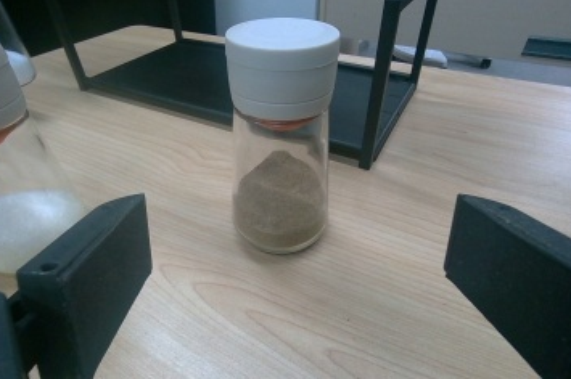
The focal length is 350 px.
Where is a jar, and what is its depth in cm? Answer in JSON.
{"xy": [282, 48], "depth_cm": 16.6}
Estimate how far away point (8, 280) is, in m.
0.23
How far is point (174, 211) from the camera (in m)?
0.28
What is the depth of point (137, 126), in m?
0.40
